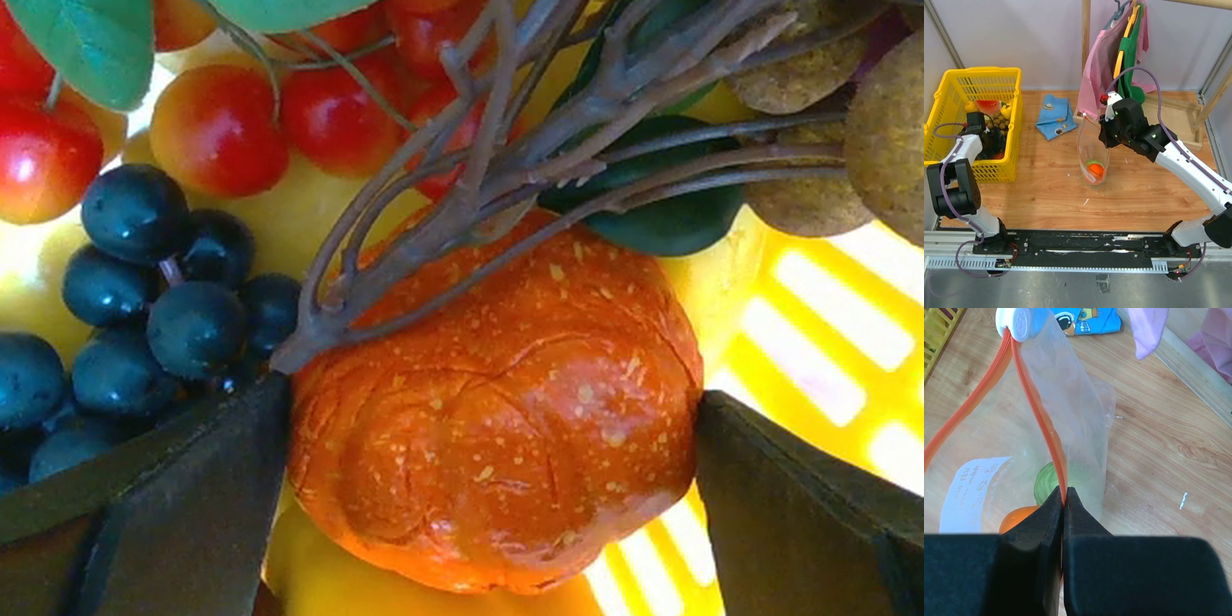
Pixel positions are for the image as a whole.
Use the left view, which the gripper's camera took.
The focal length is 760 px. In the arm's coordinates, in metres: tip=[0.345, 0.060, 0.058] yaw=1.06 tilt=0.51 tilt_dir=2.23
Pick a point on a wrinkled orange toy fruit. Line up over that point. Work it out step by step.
Wrinkled orange toy fruit: pixel (492, 414)
Spot straight below the gripper: (489, 396)
Error right in the image: about -0.006 m
Error up in the image: about 0.015 m (measured in the arm's xy plane; from this camera angle, the point appears below the landing spot)
Image right, in the arm's axes = (cos(yaw), sin(yaw)) = (cos(1.06), sin(1.06)) = (0.489, 0.872)
Image up, in the arm's axes = (-sin(yaw), cos(yaw)) = (-0.872, 0.489)
Move = error right * image right + error up * image up = -0.006 * (0.489, 0.872) + 0.015 * (-0.872, 0.489) = (-0.016, 0.002) m
Goal = tip + move = (0.345, 0.060) + (-0.016, 0.002) = (0.329, 0.062) m
Distance to move = sqrt((-0.016)^2 + 0.002^2) = 0.016 m
Lined up before the move (within 0.02 m)? 0.016 < 0.02, so yes
